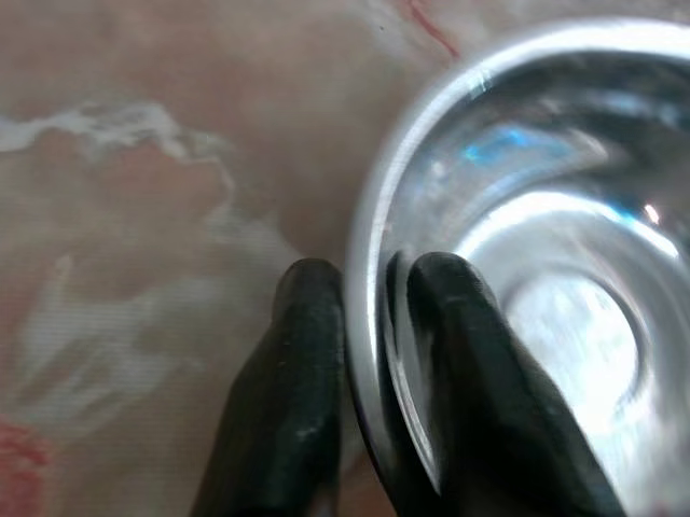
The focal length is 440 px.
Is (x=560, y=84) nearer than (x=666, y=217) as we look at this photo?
Yes

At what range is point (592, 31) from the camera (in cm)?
10.8

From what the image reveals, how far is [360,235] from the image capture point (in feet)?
0.30

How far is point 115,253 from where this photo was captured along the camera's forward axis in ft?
0.40

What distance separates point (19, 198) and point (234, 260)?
0.202ft

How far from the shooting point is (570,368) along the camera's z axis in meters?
0.12

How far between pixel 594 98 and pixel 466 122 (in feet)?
0.13

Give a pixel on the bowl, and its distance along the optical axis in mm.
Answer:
(539, 270), 134 mm

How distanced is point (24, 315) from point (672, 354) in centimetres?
18.0

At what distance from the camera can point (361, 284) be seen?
3.26 inches

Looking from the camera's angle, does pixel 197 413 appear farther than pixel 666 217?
No

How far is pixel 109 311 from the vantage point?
11.3cm

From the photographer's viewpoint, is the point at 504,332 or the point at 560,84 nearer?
the point at 504,332

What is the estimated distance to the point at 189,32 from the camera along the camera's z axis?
0.16 metres

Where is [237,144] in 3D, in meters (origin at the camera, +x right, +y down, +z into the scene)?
(-0.036, -0.037, 0.144)

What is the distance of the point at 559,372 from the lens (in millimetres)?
122

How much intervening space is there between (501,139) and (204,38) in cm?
11.5

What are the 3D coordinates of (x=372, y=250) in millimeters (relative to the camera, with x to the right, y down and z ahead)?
(5, -1, 88)
